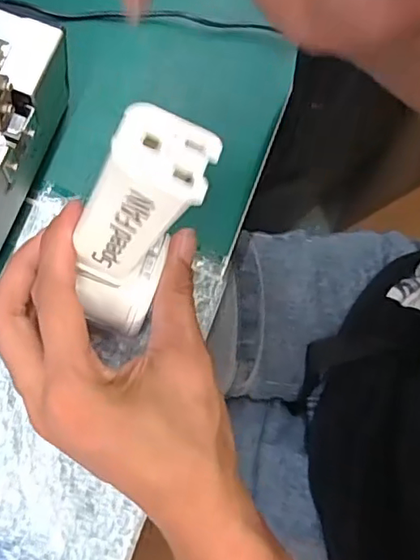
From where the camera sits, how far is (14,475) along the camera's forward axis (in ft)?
0.944

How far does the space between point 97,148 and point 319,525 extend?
319mm

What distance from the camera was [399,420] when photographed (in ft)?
1.337

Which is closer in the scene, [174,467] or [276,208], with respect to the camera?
[174,467]

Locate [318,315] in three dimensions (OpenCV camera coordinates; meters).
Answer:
(0.080, 0.025, 0.463)

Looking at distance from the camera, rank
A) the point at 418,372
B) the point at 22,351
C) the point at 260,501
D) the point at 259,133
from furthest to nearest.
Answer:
1. the point at 260,501
2. the point at 418,372
3. the point at 259,133
4. the point at 22,351

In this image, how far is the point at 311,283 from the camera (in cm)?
46.2

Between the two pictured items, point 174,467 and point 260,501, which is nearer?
point 174,467

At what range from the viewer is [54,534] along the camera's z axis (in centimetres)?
28.6

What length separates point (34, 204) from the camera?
31.5cm

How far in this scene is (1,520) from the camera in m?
0.283

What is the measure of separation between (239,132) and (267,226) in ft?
2.214

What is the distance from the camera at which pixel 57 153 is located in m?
0.321

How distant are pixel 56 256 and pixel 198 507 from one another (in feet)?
0.406

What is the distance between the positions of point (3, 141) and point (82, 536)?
0.204m

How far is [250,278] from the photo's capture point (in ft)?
1.452

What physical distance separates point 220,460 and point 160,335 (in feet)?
0.191

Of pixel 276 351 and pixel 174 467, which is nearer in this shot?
pixel 174 467

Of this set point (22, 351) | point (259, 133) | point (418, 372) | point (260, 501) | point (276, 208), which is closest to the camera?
point (22, 351)

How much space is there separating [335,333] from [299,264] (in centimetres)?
5.9

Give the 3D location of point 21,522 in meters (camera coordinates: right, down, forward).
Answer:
(-0.099, 0.125, 0.284)

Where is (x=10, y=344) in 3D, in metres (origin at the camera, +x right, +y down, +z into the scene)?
(-0.091, 0.029, 0.240)

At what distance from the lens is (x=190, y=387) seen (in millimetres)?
245
